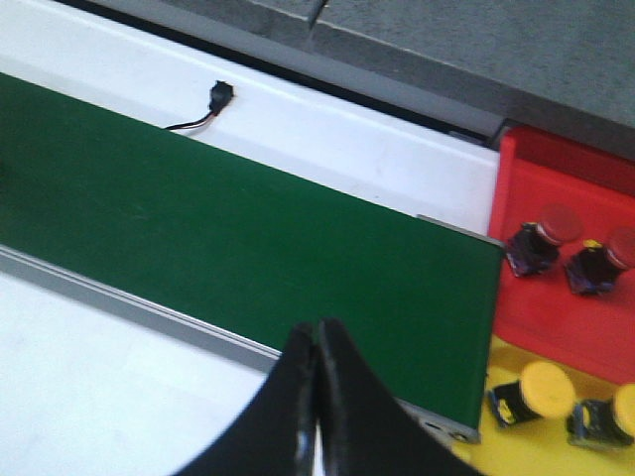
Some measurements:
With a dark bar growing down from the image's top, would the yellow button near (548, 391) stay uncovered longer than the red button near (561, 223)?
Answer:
yes
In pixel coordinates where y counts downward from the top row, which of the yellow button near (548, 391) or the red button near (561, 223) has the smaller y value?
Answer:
the red button
